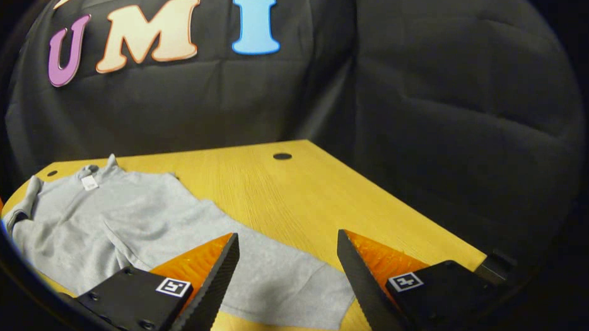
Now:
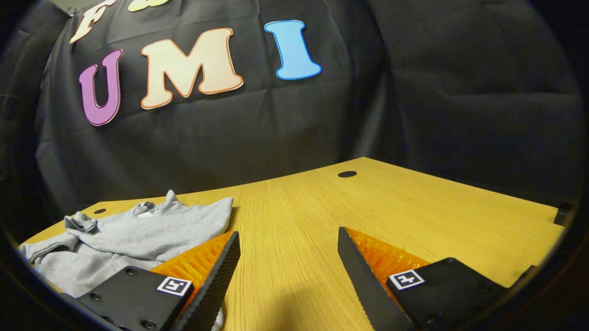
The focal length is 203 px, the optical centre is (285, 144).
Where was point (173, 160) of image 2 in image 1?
[119, 124]
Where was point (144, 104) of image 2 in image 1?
[99, 67]
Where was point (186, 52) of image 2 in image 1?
[148, 18]
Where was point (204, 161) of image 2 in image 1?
[147, 127]
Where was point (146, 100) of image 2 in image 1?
[101, 64]
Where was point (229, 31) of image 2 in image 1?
[196, 0]
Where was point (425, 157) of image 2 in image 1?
[371, 152]
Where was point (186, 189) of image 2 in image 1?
[126, 153]
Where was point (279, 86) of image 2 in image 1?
[231, 58]
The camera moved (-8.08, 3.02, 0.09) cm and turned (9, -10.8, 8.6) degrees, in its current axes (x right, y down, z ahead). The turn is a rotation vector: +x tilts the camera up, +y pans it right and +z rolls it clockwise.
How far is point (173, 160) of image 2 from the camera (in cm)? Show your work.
Match in image 1: (119, 124)
Lens distortion: too large to triangulate
Estimated depth ≈ 63.2 cm
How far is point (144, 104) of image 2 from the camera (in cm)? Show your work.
Match in image 1: (99, 67)
Lens distortion: too large to triangulate
Estimated depth ≈ 58.2 cm
